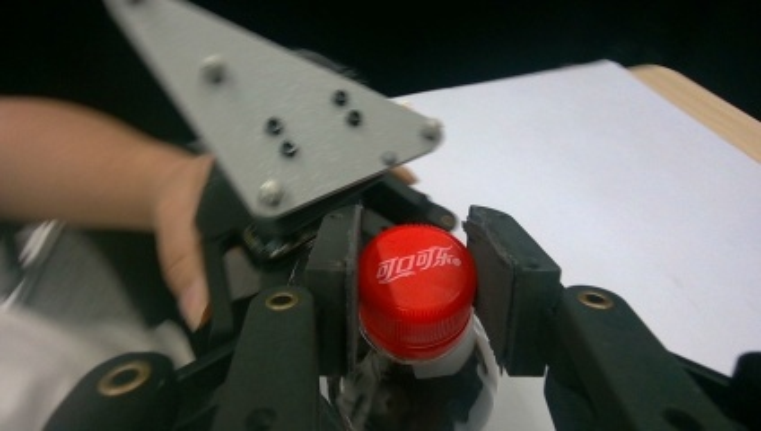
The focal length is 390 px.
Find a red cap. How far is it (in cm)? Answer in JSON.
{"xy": [415, 261], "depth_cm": 9.1}
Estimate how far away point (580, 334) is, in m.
0.06
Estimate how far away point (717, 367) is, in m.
0.27
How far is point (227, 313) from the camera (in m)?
0.14
